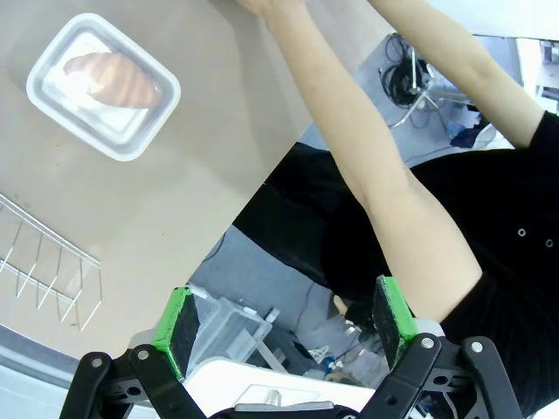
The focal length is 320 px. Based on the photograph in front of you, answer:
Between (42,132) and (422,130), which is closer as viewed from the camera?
(42,132)

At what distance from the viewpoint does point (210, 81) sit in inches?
18.09

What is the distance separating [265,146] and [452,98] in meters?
2.141

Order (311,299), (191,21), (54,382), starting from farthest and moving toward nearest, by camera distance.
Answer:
(311,299) > (54,382) > (191,21)

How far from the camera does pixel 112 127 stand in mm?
400

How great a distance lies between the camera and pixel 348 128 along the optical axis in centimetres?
32.9

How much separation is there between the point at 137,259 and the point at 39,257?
0.554ft

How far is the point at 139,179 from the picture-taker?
451 millimetres

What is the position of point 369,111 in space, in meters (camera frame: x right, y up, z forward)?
(0.099, 0.117, 0.329)

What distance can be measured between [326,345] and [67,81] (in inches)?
106.92

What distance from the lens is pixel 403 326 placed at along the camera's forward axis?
98mm

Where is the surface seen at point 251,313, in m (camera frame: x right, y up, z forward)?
(-0.165, -0.579, 1.850)

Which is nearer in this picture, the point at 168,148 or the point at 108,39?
the point at 108,39

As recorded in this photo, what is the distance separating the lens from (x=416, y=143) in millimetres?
2285

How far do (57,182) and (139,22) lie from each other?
257 mm

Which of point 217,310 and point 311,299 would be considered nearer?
point 217,310

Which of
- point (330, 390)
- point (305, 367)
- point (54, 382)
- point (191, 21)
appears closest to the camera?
point (191, 21)

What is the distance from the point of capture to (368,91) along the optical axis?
6.035 ft

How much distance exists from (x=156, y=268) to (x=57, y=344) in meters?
0.249

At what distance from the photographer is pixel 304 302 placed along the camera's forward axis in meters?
2.227

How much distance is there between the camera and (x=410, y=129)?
2193 millimetres

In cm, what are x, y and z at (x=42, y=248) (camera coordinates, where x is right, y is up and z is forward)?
(-36.3, -4.7, 39.0)

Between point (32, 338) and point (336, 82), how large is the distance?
0.623 metres
